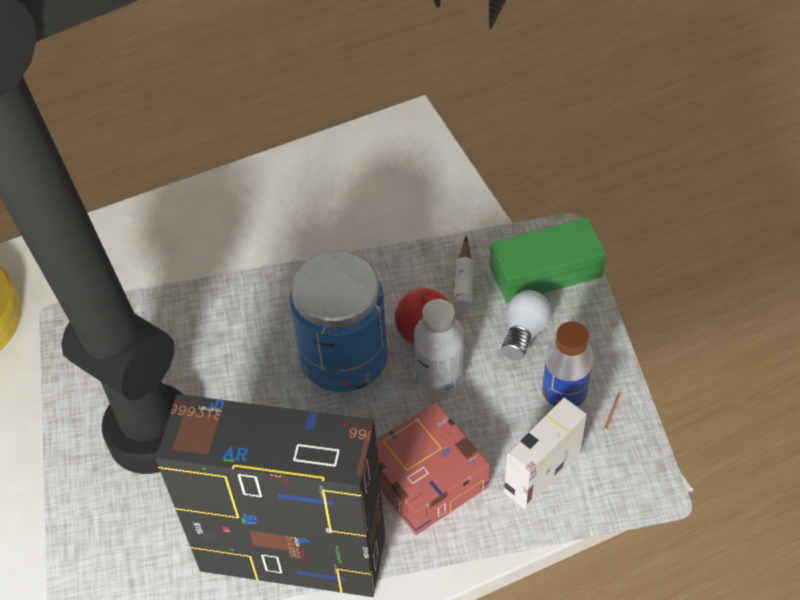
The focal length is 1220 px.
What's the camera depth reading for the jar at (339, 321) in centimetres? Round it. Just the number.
113
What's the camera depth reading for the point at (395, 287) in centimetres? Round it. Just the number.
130
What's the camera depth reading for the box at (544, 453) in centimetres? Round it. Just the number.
109
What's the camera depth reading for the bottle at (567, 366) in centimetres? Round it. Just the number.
114
